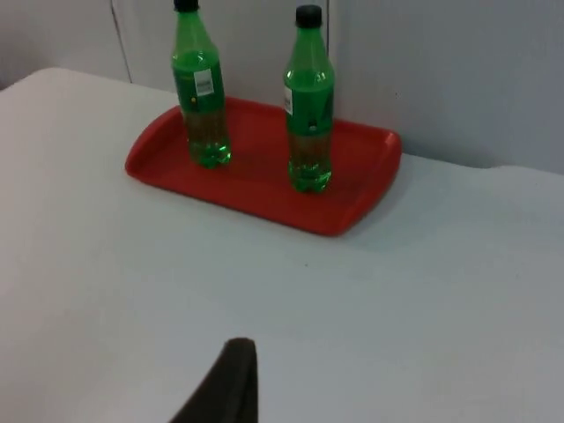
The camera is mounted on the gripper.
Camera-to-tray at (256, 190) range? 0.748 metres
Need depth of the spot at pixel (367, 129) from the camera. 0.832 metres
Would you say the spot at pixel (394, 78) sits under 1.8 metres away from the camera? yes
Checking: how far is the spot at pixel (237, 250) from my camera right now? 0.662 metres
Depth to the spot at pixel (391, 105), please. 0.799 metres
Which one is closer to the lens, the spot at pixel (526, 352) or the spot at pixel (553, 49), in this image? the spot at pixel (526, 352)
